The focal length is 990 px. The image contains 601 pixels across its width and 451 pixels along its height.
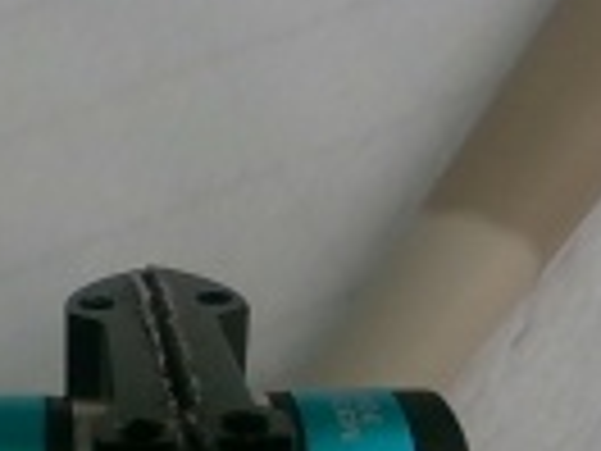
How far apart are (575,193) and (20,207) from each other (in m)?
0.070

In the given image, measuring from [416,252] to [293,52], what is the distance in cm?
3.6

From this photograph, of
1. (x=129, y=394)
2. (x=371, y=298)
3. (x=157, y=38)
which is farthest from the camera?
(x=157, y=38)

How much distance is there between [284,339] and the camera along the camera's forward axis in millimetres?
119

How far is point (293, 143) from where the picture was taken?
139 millimetres

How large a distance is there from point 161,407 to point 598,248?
0.258 ft

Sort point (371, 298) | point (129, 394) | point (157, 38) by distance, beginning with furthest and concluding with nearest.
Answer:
point (157, 38) → point (371, 298) → point (129, 394)

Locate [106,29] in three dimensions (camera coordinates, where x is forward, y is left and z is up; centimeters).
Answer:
(14.4, 2.8, 2.8)

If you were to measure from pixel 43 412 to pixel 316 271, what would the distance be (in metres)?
0.058

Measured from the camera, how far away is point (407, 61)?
149 millimetres

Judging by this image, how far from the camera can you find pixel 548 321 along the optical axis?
0.434 ft

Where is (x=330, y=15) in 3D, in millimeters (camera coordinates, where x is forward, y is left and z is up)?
(151, -3, 30)

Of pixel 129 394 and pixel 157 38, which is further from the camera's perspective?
pixel 157 38

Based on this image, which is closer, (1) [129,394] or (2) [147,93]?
(1) [129,394]

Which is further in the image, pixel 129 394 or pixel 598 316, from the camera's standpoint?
pixel 598 316

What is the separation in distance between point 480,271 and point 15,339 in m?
0.056

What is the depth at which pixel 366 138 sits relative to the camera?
141mm

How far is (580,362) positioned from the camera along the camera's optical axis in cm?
13.0

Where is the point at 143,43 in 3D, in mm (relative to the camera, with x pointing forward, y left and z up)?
(143, 23, 26)

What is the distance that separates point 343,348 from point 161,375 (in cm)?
3.2

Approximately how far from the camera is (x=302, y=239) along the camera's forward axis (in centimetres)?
13.2

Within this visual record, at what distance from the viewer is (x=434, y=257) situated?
125 millimetres

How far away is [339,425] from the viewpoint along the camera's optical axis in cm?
7.9
